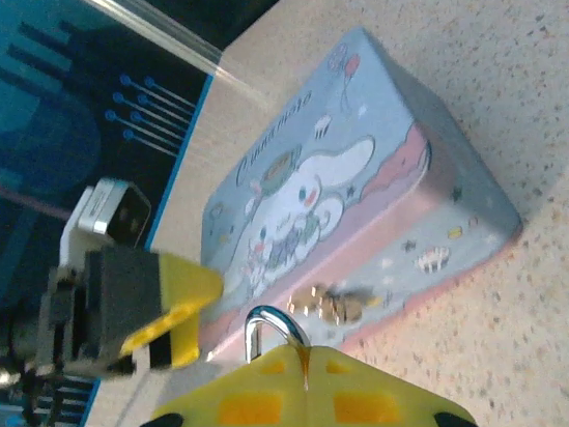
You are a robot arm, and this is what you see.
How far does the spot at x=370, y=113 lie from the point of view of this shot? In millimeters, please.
Around 181 mm.
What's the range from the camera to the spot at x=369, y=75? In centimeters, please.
Roughly 19.2 cm.
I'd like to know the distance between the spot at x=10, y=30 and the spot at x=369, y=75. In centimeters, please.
I get 71.8 cm.
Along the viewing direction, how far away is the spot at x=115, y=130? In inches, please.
Roughly 29.5 in from the viewpoint.
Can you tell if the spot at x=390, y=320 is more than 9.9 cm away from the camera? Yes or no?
Yes
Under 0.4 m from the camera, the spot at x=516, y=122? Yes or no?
Yes
